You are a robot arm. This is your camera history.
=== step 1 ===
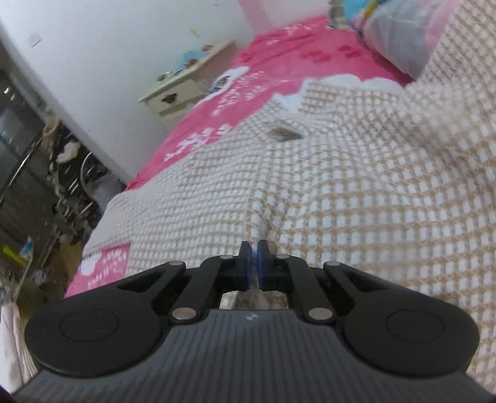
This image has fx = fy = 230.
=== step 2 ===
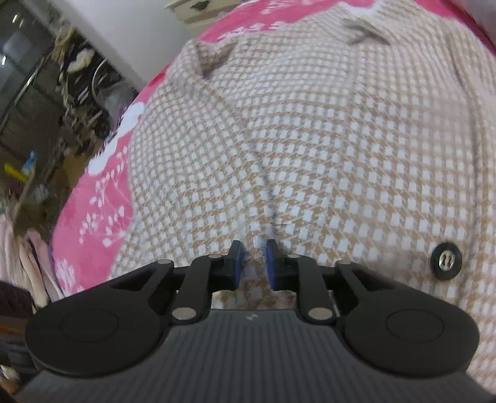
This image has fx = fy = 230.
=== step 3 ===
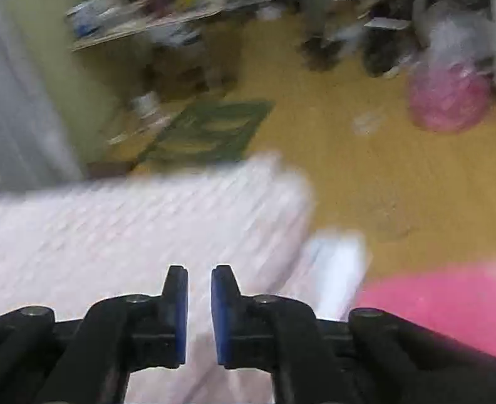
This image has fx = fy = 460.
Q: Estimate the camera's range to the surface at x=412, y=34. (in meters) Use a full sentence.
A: The surface at x=412, y=34 has a depth from the camera of 1.575 meters.
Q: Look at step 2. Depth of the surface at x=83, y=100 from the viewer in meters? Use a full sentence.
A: From the lens, the surface at x=83, y=100 is about 1.327 meters away.
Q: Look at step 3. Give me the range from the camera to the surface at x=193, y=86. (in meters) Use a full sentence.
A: The distance between the camera and the surface at x=193, y=86 comes out to 2.036 meters.
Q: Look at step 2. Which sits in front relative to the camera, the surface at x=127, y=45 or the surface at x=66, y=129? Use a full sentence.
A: Of the surface at x=127, y=45 and the surface at x=66, y=129, the lower depth value goes to the surface at x=127, y=45.
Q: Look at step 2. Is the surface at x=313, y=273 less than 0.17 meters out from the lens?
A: yes
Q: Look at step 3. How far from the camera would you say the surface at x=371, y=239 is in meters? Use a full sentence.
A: The range from the camera to the surface at x=371, y=239 is 1.146 meters.
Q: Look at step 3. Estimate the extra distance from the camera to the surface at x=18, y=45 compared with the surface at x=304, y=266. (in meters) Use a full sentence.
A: Along the optical axis, the surface at x=18, y=45 is offset behind the surface at x=304, y=266 by 0.929 meters.
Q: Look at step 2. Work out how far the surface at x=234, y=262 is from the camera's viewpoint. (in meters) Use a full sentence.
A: The surface at x=234, y=262 lies at roughly 0.101 meters from the camera.
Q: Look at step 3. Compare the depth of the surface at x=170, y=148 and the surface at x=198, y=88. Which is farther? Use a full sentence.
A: Of the surface at x=170, y=148 and the surface at x=198, y=88, the more remote from the camera is the surface at x=198, y=88.
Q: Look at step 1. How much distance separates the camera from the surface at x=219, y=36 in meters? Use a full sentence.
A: Relative to the camera, the surface at x=219, y=36 sits at a depth of 1.130 meters.
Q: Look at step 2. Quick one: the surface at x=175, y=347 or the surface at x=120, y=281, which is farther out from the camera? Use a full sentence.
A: Of the surface at x=120, y=281 and the surface at x=175, y=347, the one with the larger depth is the surface at x=120, y=281.
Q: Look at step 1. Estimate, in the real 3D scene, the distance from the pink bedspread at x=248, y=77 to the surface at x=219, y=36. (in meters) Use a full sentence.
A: The real-world distance between the pink bedspread at x=248, y=77 and the surface at x=219, y=36 is approximately 0.797 meters.
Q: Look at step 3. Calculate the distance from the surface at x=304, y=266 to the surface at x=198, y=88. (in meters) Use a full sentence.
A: From the surface at x=304, y=266 to the surface at x=198, y=88 it is 1.848 meters.
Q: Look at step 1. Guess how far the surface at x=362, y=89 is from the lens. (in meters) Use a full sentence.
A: By my estimate, the surface at x=362, y=89 is 0.295 meters from the camera.
